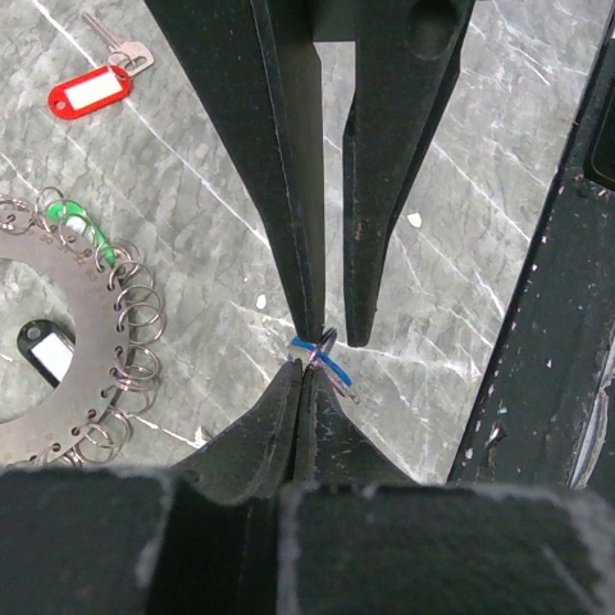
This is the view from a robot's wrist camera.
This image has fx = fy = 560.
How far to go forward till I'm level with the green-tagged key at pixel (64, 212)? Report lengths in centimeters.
14.5

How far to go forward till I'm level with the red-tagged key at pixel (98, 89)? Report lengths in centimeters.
22.2

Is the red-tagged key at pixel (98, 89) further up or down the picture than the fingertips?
up

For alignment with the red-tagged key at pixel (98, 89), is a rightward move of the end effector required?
no

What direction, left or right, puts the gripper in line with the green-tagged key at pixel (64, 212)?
left

